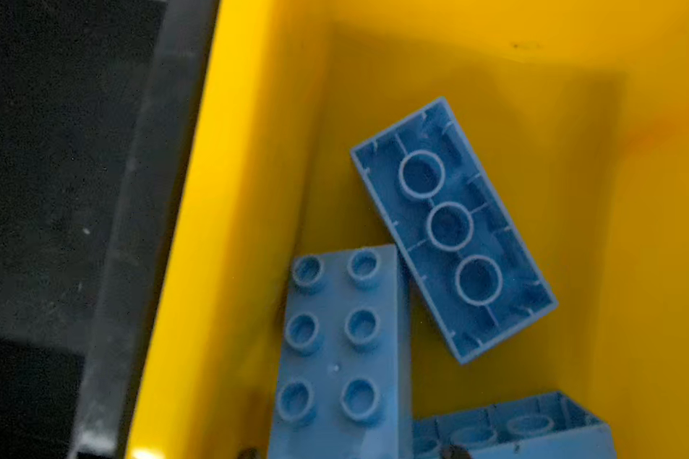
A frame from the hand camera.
### Along whichever side is longest, how long is the blue studded plastic brick at (469, 260), in millimeters? A rough figure will do. Answer in JSON.
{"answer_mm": 62}

### How wide must the gripper open to fit around the blue studded plastic brick at (469, 260), in millimeters? A rough figure will do. Answer in JSON.
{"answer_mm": 30}

### Calculate the distance from the light blue lego at (537, 444) to the blue studded plastic brick at (469, 260). In millimeters, please. A rough figure will do. Answer in JSON.
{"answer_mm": 45}

